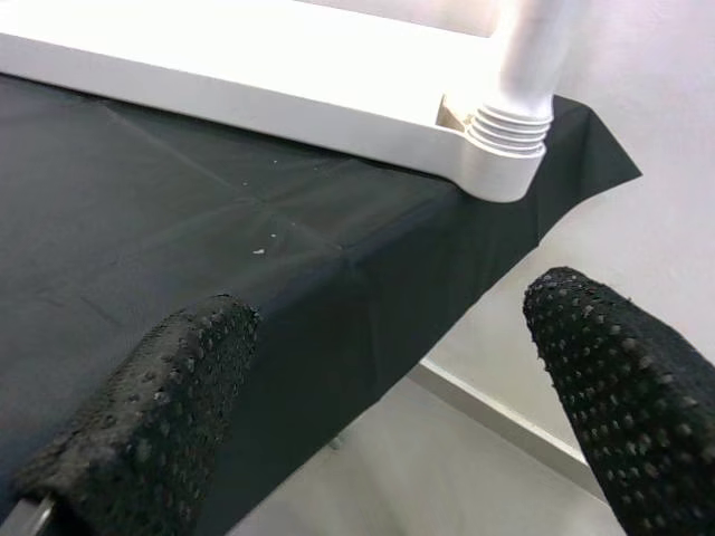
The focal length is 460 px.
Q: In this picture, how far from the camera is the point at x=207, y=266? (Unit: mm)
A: About 218 mm.
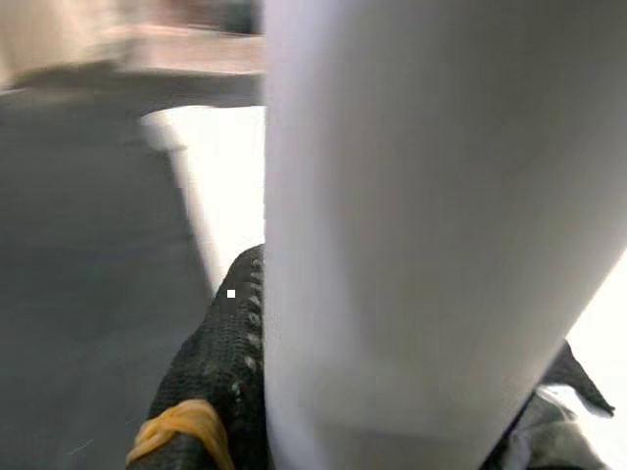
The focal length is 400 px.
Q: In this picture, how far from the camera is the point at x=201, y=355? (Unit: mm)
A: About 61 mm.
